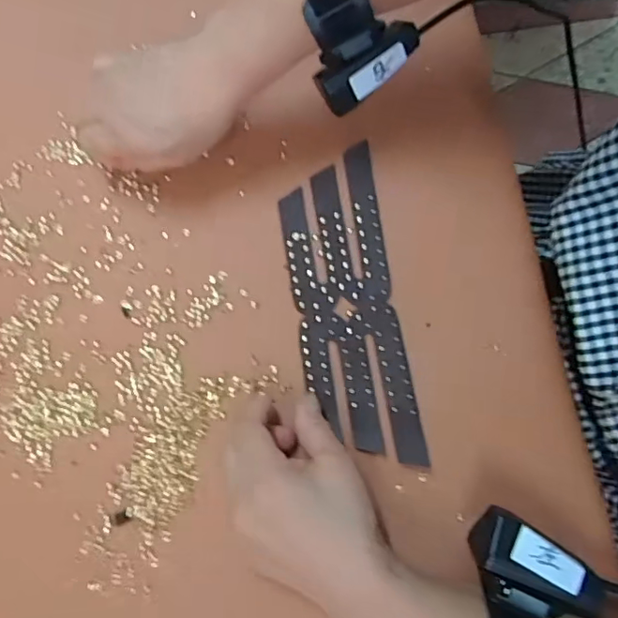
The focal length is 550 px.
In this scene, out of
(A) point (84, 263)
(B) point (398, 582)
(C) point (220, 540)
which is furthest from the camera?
(A) point (84, 263)

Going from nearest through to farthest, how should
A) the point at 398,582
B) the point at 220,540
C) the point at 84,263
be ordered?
the point at 398,582 < the point at 220,540 < the point at 84,263

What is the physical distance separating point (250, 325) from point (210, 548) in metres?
0.143

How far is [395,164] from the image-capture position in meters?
0.395

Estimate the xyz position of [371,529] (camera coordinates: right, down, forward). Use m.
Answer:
(0.034, 0.119, 0.297)

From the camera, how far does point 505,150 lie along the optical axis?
15.71 inches

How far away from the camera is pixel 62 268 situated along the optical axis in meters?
0.381

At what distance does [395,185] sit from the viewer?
393 millimetres

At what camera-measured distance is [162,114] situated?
336mm

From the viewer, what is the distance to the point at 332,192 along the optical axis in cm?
39.2

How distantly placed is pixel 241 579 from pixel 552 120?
3.943 feet

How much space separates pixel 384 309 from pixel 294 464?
12.8 centimetres

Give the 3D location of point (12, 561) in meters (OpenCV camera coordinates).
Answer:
(-0.182, 0.155, 0.337)

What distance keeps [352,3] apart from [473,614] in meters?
0.337

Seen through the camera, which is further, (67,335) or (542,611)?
(67,335)

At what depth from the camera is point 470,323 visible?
37.6 cm

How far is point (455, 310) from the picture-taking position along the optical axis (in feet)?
1.240

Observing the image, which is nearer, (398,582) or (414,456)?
(398,582)

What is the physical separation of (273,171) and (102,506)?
0.254 metres

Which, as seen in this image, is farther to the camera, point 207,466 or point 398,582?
point 207,466

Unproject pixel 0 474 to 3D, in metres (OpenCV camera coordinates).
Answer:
(-0.197, 0.105, 0.350)

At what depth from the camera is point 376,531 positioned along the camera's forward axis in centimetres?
30.1

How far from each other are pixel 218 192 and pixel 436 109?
0.561ft
